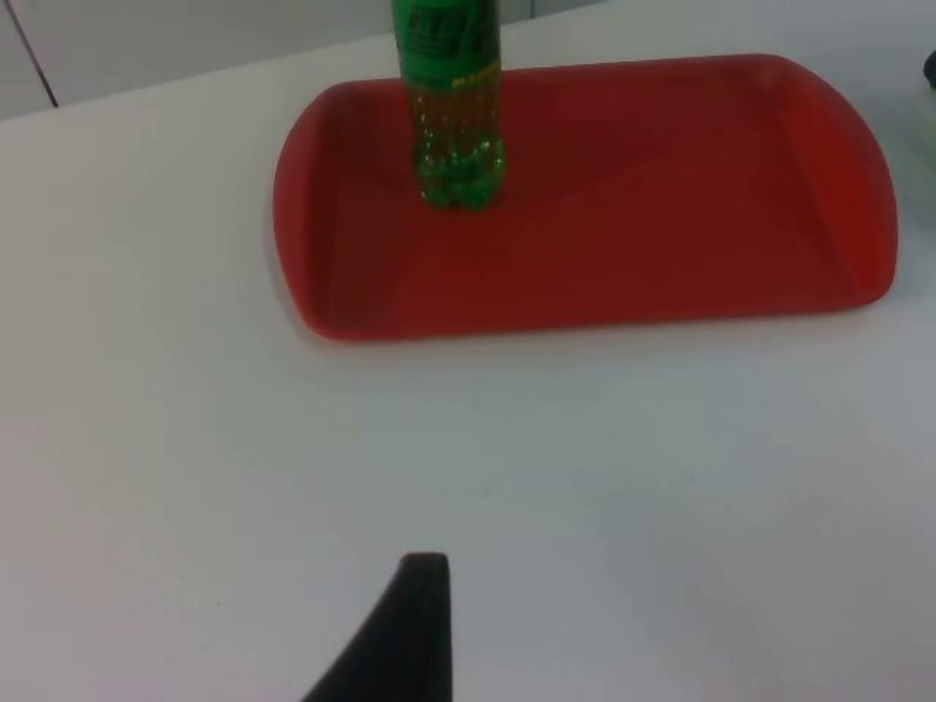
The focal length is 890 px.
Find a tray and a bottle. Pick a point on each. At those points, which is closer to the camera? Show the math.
Tray: at (688, 189), depth: about 59.2 cm
Bottle: at (446, 37), depth: about 49.1 cm
Depths: 49.1 < 59.2
Closer to the camera: bottle
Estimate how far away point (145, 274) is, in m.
0.57
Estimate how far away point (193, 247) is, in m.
0.58
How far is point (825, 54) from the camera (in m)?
0.69
